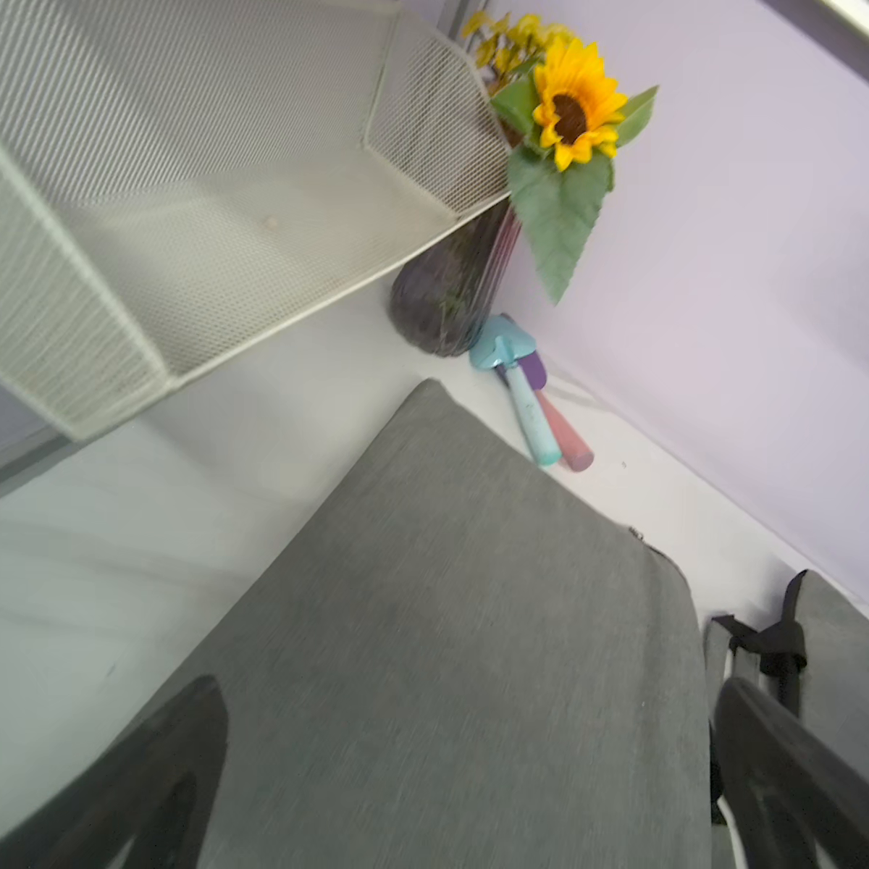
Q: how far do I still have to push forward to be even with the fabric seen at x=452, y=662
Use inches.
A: The approach depth from the fingertips to the fabric seen at x=452, y=662 is about 5.0 inches.
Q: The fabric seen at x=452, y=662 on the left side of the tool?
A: yes
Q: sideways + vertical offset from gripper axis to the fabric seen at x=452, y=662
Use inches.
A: The alignment correction needed for the fabric seen at x=452, y=662 in gripper coordinates is 0.6 inches left and 5.7 inches down.
